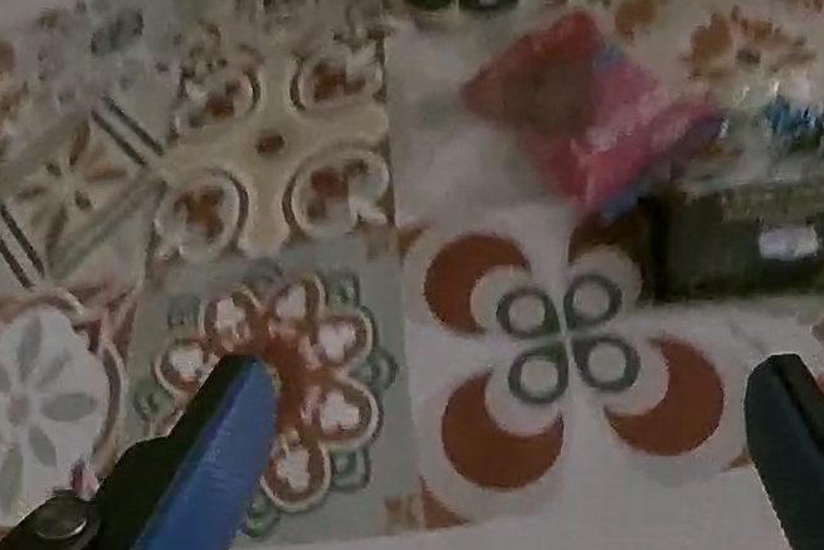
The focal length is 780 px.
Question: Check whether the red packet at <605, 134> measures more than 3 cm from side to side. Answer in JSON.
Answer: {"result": true}

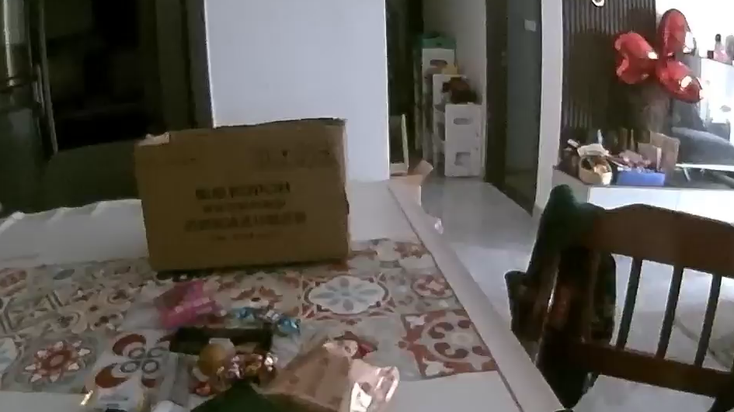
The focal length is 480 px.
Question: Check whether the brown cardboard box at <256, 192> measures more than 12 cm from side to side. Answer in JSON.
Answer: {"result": true}

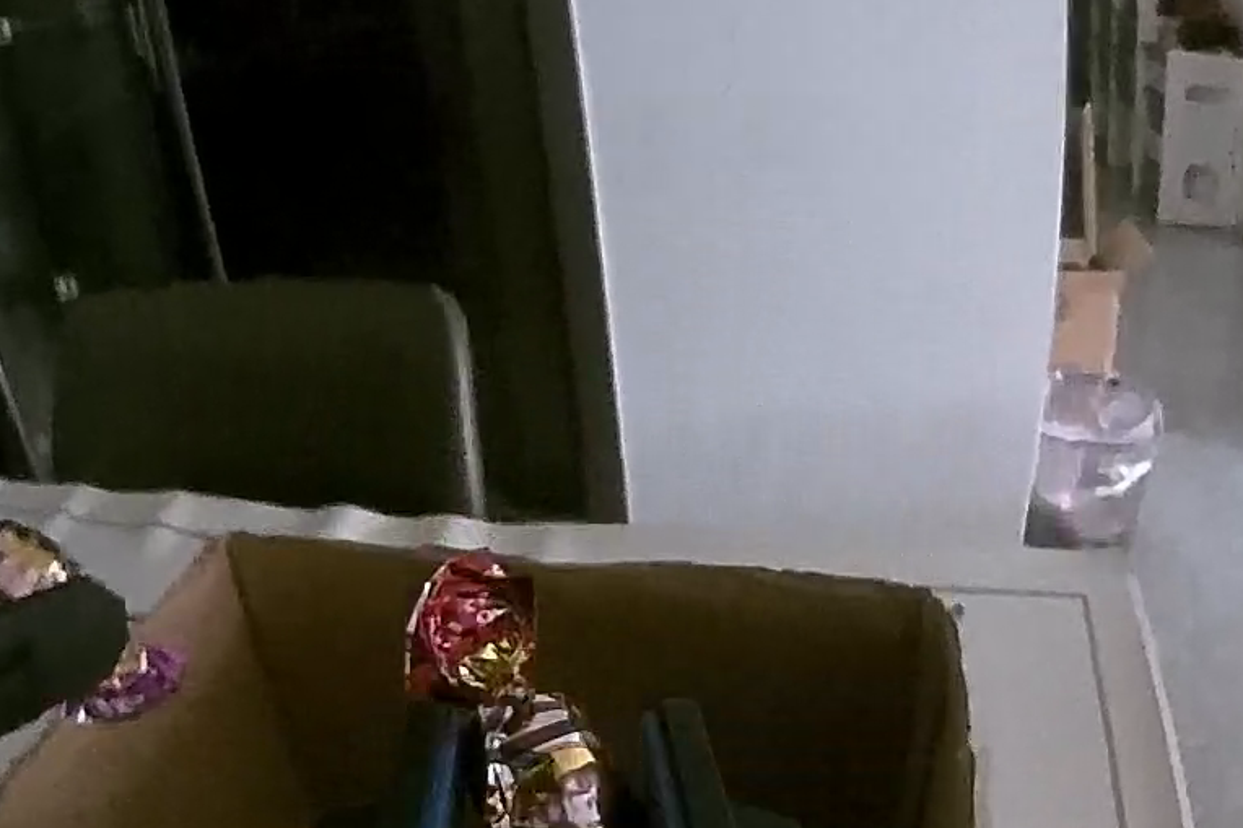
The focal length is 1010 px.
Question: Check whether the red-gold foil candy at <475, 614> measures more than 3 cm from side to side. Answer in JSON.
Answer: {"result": false}

